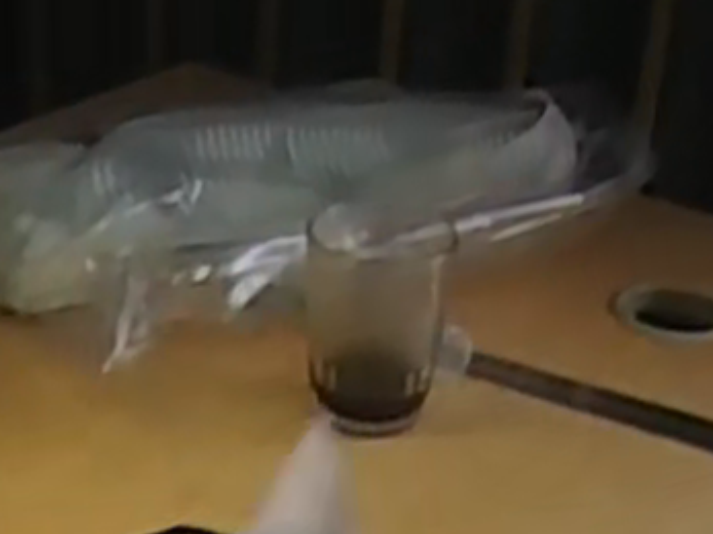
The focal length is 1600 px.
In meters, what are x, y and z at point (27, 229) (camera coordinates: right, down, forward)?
(-0.166, -0.019, 0.810)

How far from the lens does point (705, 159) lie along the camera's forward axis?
1.258 metres

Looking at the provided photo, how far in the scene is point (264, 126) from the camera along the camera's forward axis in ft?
2.932

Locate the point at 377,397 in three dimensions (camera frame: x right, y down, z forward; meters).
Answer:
(0.010, 0.061, 0.741)

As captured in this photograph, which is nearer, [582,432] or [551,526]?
[551,526]

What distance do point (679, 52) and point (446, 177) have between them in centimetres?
42.2

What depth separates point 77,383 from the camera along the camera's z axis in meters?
0.772

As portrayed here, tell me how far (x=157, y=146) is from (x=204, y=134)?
31 millimetres

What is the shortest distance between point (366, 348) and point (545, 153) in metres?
0.205

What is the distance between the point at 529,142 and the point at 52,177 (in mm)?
257

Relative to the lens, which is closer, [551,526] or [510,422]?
[551,526]

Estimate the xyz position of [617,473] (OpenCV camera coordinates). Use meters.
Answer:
(0.122, 0.096, 0.741)

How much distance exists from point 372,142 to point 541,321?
0.144 m

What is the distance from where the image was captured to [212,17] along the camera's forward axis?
1468 mm

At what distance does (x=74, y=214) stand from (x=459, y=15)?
2.055ft

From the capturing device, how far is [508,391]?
79.4 centimetres

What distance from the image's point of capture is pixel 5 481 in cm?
69.0

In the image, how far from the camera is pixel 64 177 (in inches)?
32.47

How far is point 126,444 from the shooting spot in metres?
0.727

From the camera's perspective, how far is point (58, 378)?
0.773 m
